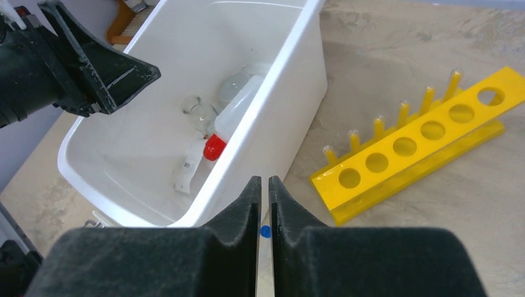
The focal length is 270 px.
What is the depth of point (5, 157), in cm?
63.2
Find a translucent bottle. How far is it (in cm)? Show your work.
Position in the image: (201, 112)
Edges: (192, 123), (210, 104)
Span in pixels = √((210 - 192)² + (123 - 104)²) = 26 px
True span ≈ 4.4 cm
Depth = focal length · true span / span in pixels = 270 · 4.4 / 26 = 45.7 cm
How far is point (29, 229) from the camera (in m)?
0.541
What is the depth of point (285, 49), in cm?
25.6
